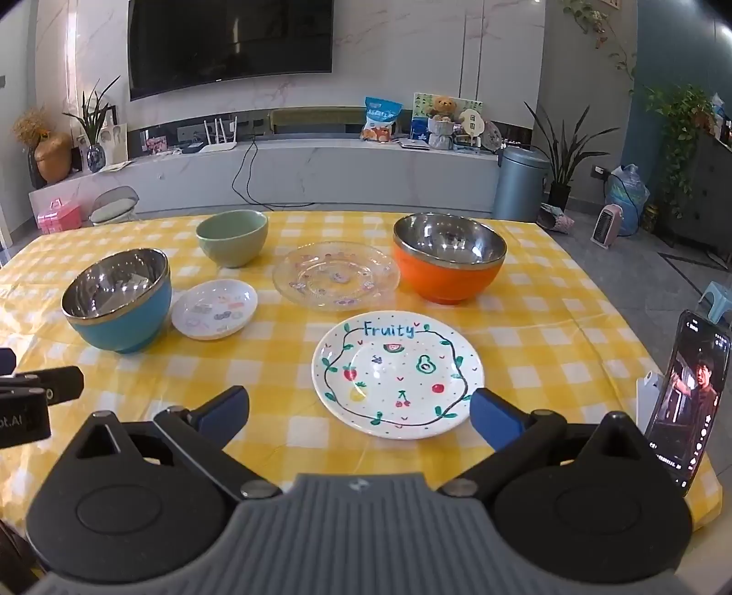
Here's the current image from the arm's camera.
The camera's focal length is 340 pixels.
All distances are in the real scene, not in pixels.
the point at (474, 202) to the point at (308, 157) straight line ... 0.9 metres
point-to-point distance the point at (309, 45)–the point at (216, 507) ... 1.9 metres
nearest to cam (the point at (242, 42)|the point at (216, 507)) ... the point at (216, 507)
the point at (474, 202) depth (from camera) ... 1.7 metres
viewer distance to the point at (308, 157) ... 1.6 metres
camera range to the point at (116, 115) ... 1.5 metres
